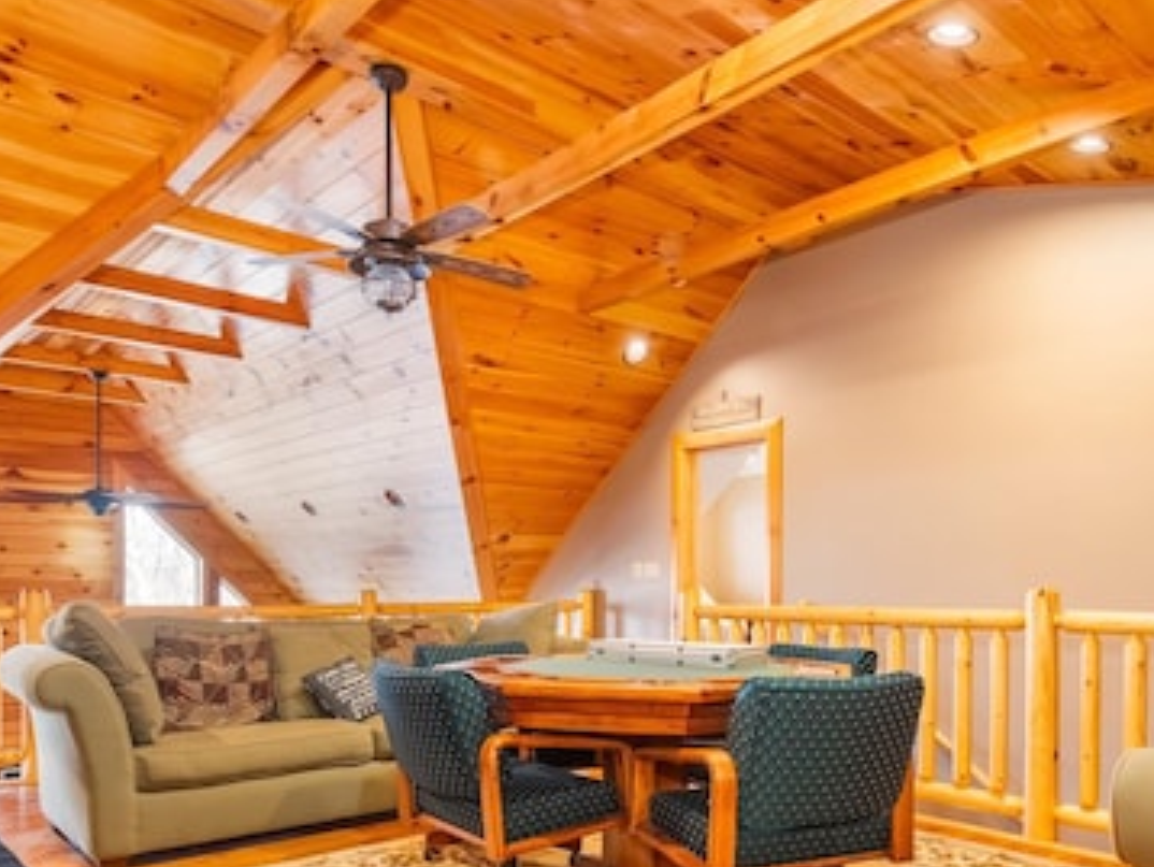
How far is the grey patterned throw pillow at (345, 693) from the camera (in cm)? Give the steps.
Endpoints: (304, 690), (375, 690)
True span ≈ 31.2 cm
Span in the image = 375 - 304 = 71 px
Focal length ≈ 930 px
Depth = focal length × true span / span in the image = 930 × 31.2 / 71 = 408.7 cm
